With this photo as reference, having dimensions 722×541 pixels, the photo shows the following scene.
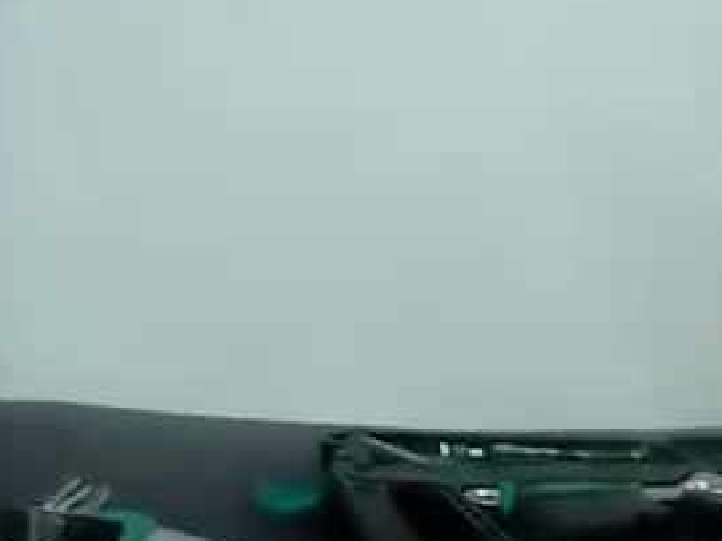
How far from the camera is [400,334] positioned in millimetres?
644

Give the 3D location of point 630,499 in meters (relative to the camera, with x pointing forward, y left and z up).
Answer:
(0.248, -0.143, -0.107)

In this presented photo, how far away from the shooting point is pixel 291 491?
1.048 ft

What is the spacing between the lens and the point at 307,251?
2.084ft

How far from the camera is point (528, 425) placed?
66.1 cm

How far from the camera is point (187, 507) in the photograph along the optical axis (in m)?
0.28

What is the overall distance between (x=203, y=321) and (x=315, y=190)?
0.641 feet

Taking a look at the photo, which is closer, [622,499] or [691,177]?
[622,499]

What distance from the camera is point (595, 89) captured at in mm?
720

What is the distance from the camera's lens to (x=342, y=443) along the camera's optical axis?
0.34 m

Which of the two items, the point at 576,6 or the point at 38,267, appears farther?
the point at 576,6

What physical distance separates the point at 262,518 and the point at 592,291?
55.2 cm

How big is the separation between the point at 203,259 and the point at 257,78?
22.9 centimetres

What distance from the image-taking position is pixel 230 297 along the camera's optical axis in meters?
0.62

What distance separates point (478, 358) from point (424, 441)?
1.020 ft

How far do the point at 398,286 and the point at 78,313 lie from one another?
1.210ft

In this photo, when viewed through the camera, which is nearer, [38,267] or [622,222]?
[38,267]

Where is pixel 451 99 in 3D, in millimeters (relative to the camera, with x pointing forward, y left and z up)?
(681, -119, 213)

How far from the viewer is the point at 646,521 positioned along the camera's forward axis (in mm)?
217

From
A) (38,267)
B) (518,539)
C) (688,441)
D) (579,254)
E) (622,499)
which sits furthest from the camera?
(579,254)

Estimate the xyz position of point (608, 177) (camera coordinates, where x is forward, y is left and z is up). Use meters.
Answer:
(0.709, -0.339, 0.134)

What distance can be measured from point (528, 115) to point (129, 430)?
600 millimetres

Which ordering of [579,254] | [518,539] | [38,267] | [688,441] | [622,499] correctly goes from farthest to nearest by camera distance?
[579,254]
[38,267]
[688,441]
[622,499]
[518,539]
